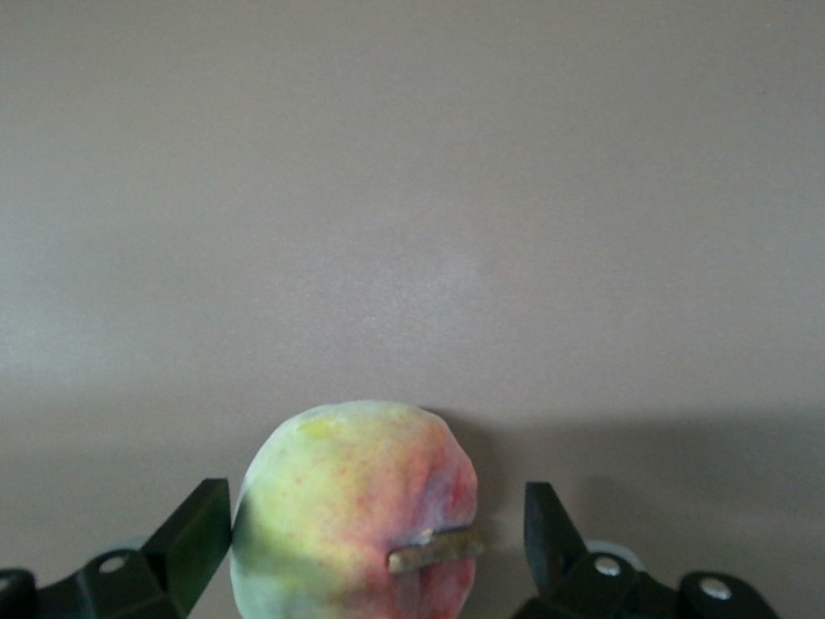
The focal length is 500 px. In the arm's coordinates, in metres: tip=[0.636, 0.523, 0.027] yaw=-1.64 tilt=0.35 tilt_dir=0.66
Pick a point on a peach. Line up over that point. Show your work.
Peach: at (356, 510)
Going straight down, the gripper lands at: (382, 493)
Error right in the image ≈ 0.004 m
Error up in the image ≈ 0.003 m
Image right, in the arm's axes = (cos(yaw), sin(yaw)) = (cos(-1.64), sin(-1.64)) = (-0.069, -0.998)
Image up, in the arm's axes = (-sin(yaw), cos(yaw)) = (0.998, -0.069)
Move = error right × image right + error up × image up = 0.004 × (-0.069, -0.998) + 0.003 × (0.998, -0.069) = (0.003, -0.004) m
Target = tip + move = (0.636, 0.523) + (0.003, -0.004) = (0.639, 0.519) m
Distance to move = √(0.003² + (-0.004)²) = 0.005 m
Lined up before moving (within 0.02 m)? 0.005 < 0.02, so yes
